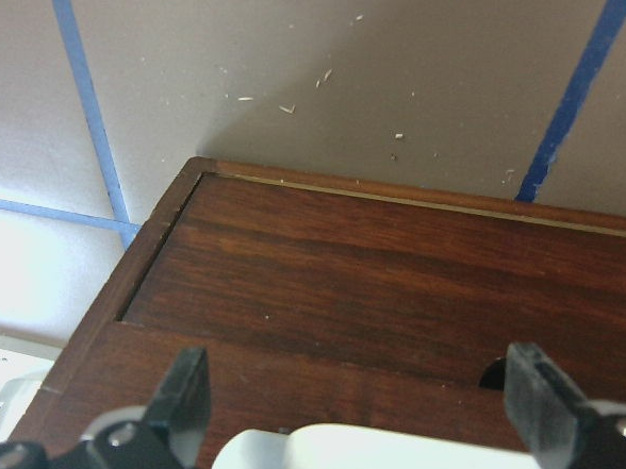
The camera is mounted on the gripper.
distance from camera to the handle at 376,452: 0.144 m
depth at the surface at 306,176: 0.267 m
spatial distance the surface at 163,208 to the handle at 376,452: 0.155 m
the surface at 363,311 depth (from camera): 0.205 m
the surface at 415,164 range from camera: 0.256 m
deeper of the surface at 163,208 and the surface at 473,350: the surface at 163,208
